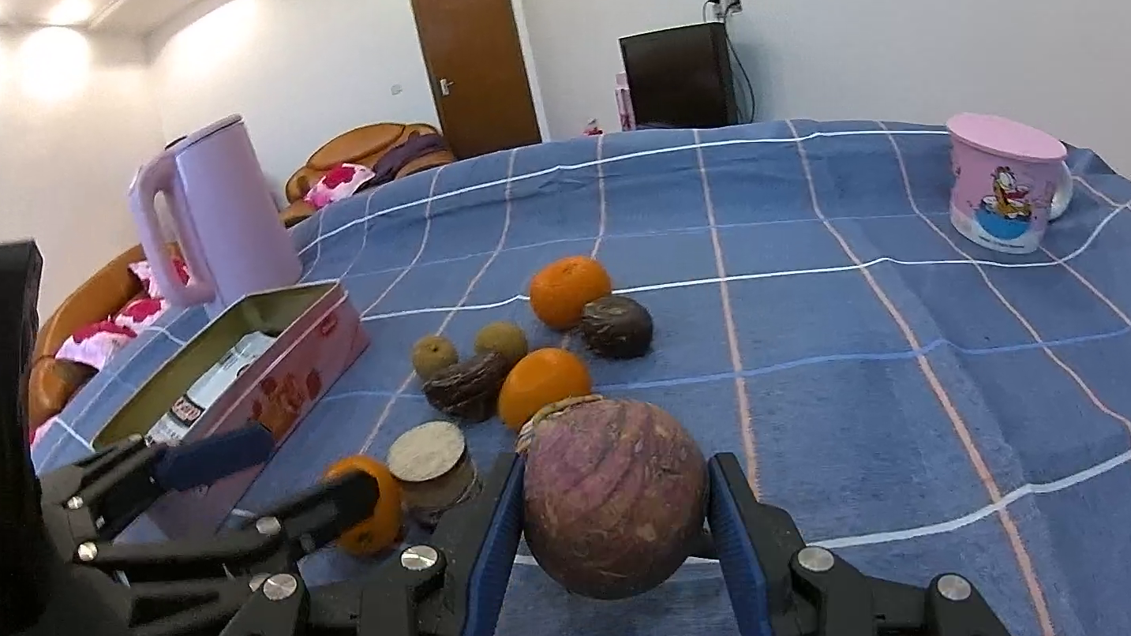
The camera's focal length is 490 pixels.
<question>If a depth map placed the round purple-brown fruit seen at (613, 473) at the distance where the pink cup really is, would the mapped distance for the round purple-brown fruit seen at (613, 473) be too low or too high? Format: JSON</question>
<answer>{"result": "too high"}</answer>
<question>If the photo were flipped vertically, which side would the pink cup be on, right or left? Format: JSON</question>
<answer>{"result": "right"}</answer>
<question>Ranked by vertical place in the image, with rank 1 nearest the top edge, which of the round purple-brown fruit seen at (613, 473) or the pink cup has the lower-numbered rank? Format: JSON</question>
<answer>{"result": "the pink cup"}</answer>
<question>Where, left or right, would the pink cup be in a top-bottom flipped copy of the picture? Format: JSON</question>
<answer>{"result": "right"}</answer>
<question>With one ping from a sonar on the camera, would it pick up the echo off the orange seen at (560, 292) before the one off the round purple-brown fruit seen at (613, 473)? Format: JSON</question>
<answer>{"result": "no"}</answer>
